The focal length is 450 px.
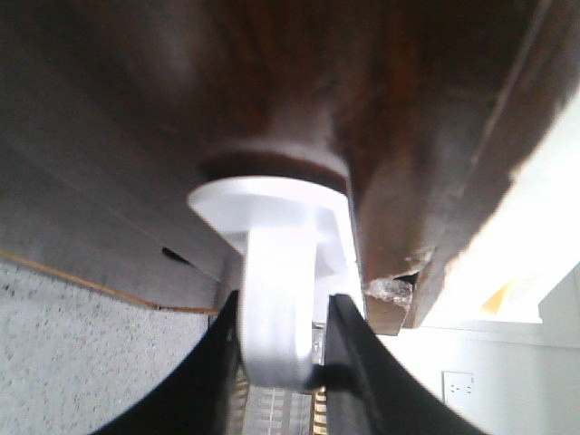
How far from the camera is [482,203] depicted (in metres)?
0.09

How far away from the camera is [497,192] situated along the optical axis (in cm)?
9.0

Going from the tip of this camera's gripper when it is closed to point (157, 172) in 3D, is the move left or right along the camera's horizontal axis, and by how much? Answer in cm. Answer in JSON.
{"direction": "left", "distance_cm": 2.5}

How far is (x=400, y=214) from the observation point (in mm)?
94

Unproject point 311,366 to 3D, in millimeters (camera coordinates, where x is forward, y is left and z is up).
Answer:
(81, -4, -30)

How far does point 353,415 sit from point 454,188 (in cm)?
4.3

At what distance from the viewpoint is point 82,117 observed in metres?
0.07

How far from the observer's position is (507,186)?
8.8cm

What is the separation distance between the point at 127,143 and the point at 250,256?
3.1 cm

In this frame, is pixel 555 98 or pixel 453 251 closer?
pixel 555 98

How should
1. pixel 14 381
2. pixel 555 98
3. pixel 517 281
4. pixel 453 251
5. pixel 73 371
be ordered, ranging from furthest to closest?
pixel 73 371 > pixel 14 381 > pixel 517 281 > pixel 453 251 > pixel 555 98

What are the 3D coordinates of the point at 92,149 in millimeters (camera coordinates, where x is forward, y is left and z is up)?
(80, 35, 9)

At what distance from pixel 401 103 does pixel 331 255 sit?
1.88 inches

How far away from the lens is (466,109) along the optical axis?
0.06 m

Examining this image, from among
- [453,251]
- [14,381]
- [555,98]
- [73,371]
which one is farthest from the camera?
[73,371]

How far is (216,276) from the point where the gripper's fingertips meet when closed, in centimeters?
5.6

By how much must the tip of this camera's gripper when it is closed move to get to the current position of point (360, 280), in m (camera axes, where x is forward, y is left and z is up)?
(0.029, -0.023, 0.007)

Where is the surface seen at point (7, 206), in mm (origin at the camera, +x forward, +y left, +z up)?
(108, 68, -2)

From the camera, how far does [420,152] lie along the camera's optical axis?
0.234 feet

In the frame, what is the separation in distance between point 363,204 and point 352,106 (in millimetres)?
32

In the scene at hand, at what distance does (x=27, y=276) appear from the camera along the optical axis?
234mm

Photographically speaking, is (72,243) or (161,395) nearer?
(161,395)

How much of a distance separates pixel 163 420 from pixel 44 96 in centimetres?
4.9

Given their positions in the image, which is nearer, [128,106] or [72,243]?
[128,106]

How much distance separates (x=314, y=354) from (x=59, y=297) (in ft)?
0.73

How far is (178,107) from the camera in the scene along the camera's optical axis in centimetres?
6.5

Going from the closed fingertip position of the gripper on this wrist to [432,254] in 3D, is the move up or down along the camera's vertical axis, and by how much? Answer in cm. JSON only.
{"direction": "up", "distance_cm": 1.8}
